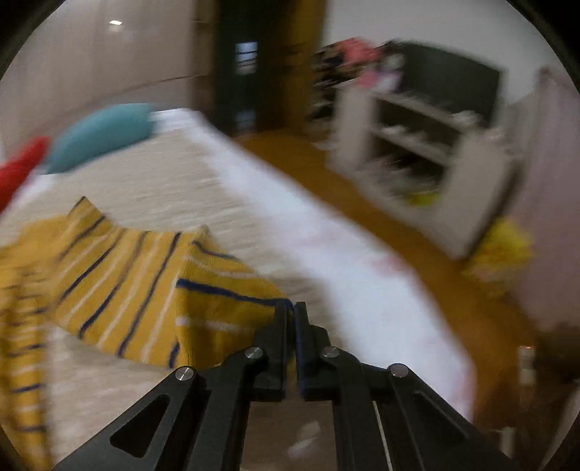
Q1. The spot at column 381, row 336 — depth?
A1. It's about 16.2 cm away.

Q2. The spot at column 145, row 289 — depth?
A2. It's about 15.8 cm away.

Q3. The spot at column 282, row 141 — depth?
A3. It's about 210.2 cm away.

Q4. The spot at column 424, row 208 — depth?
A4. It's about 109.0 cm away.

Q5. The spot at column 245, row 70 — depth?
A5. It's about 214.8 cm away.

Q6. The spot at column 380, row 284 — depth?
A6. It's about 20.4 cm away.

